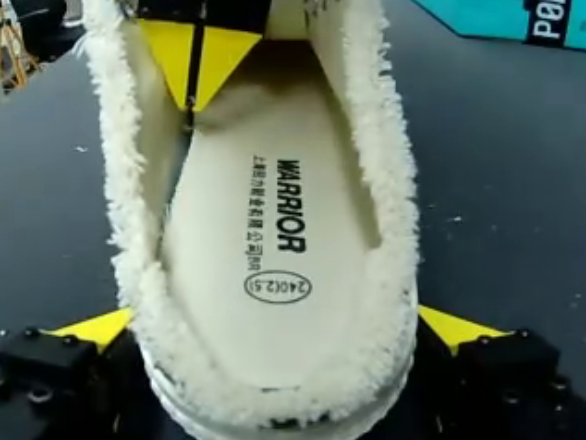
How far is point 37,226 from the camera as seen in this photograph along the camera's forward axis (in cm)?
15.7

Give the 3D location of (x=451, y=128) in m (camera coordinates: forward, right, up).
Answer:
(0.209, 0.093, 0.051)

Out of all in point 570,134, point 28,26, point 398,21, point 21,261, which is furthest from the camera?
point 28,26

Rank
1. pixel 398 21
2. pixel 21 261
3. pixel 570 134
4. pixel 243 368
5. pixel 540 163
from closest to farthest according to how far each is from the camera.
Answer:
pixel 243 368 → pixel 21 261 → pixel 540 163 → pixel 570 134 → pixel 398 21

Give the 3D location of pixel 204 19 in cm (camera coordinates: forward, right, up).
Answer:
(11.1, -2.9, 6.5)

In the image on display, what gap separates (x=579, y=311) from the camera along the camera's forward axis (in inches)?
4.44

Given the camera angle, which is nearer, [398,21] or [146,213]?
[146,213]

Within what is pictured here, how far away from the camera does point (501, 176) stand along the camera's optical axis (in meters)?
0.173

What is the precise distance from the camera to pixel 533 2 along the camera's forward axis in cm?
31.0

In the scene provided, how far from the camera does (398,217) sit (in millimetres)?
84

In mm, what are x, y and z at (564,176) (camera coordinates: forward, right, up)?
(171, 146, 17)

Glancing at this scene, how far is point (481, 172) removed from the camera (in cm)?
17.7

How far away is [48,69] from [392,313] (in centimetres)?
43.0

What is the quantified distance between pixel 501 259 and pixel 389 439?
0.268ft

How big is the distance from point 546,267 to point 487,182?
0.056 m

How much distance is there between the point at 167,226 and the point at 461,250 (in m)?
0.107

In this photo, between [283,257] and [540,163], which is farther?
[540,163]

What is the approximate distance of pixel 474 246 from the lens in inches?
5.56

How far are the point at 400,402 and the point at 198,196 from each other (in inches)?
3.18

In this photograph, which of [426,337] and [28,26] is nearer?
[426,337]

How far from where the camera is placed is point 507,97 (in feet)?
0.793

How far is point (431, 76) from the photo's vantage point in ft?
0.878

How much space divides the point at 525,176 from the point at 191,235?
16.5 cm
